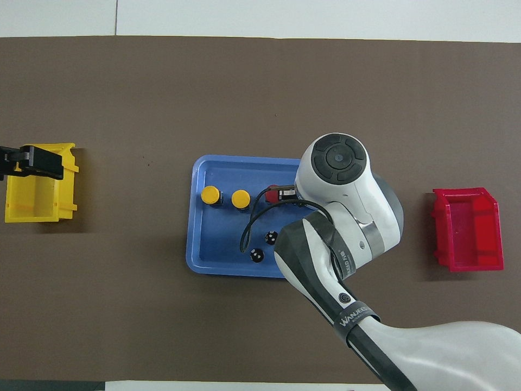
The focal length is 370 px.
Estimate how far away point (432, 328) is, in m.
0.39
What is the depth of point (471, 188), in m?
0.83
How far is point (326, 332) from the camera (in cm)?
82.0
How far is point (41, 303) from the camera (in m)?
0.82
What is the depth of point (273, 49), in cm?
89.3
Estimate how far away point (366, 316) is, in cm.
41.4
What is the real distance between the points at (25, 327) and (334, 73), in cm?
90.5
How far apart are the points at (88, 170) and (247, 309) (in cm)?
48.4
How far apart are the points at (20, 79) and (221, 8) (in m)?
0.51
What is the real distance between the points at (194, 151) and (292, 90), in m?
0.27
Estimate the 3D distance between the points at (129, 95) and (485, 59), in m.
0.85
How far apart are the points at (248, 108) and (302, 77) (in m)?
0.15
